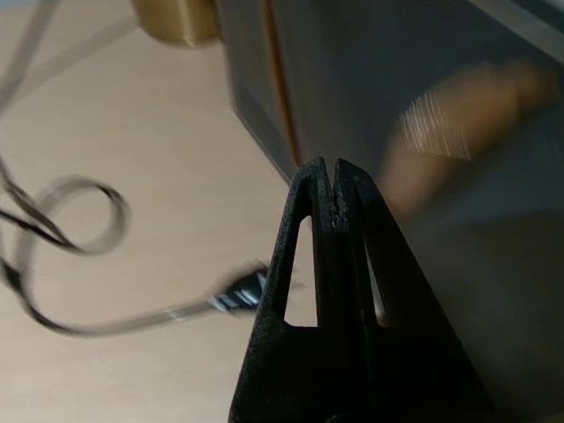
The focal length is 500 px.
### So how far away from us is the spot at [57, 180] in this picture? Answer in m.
Approximately 0.426m.

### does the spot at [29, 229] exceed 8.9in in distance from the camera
Yes.

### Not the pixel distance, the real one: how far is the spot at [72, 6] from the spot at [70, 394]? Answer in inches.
Approximately 16.4in.

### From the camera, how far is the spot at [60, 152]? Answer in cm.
Approximately 44.1cm.

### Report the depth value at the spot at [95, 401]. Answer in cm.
Approximately 33.4cm.

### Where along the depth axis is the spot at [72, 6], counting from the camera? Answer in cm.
Approximately 54.2cm.

